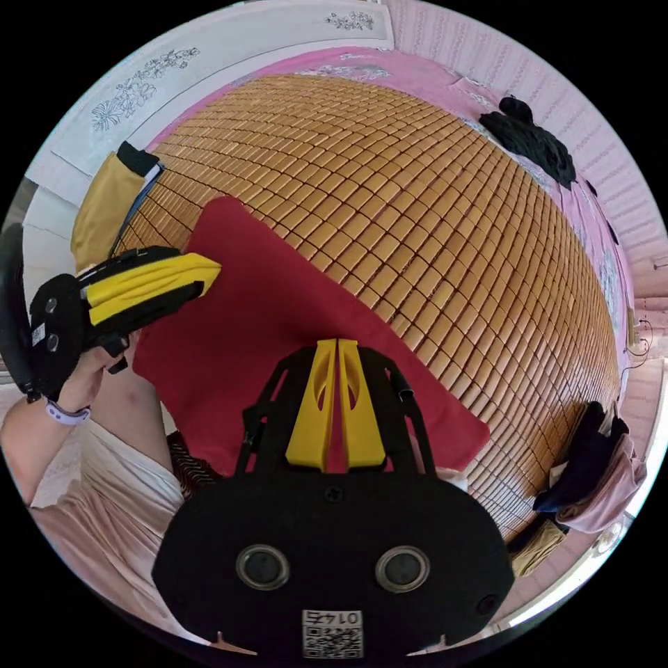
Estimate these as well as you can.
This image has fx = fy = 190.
Query: Need the farther of the spot at pixel 271,195 and the spot at pixel 275,319 from the camera.
Result: spot at pixel 271,195
Query: Depth of the spot at pixel 215,325 from the viewer? Answer in millimeters.
Result: 197
Query: What's the z-distance of the spot at pixel 192,389 from the camera? Answer in millimeters.
Result: 205
Query: Given 69 mm, is the spot at pixel 457,417 nearer the camera than that? Yes or no?
Result: No.
Query: How far away from the viewer does the spot at pixel 266,248 sit? Answer in millimeters.
Result: 185
